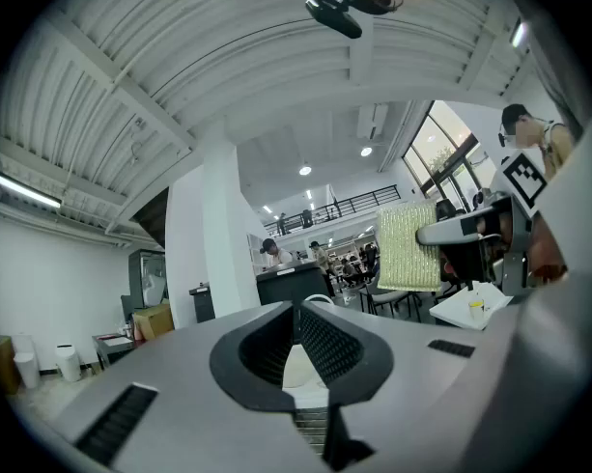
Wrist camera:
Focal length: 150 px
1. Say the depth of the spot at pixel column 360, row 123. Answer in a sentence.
The spot at pixel column 360, row 123 appears at a camera distance of 13.1 ft.
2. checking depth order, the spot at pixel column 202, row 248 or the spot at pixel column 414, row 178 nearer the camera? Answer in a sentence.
The spot at pixel column 202, row 248 and the spot at pixel column 414, row 178 differ in depth, and the closer of them is the spot at pixel column 202, row 248.
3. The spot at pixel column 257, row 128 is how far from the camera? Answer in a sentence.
The spot at pixel column 257, row 128 lies at roughly 4.0 ft from the camera.
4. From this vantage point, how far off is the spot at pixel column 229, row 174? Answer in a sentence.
Seen from the camera, the spot at pixel column 229, row 174 lies at a depth of 3.5 ft.
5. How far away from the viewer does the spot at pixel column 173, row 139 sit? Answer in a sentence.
Relative to the camera, the spot at pixel column 173, row 139 sits at a depth of 3.3 ft.
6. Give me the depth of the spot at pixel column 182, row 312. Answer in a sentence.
The distance between the camera and the spot at pixel column 182, row 312 comes out to 3.8 ft.
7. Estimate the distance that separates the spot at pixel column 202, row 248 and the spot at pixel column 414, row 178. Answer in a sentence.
The estimated distance from the spot at pixel column 414, row 178 to the spot at pixel column 202, row 248 is 26.3 ft.
